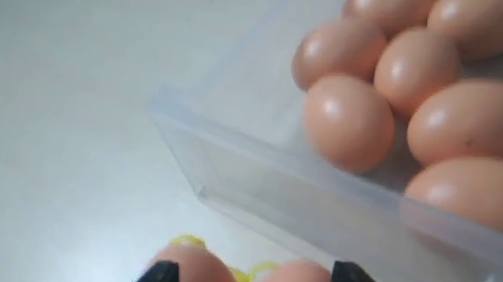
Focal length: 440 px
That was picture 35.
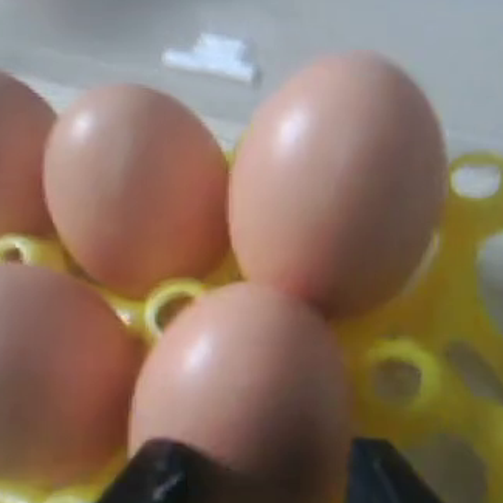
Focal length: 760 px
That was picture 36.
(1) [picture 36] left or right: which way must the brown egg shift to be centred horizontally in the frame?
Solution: right
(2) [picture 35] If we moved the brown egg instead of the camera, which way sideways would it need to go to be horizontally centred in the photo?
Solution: left
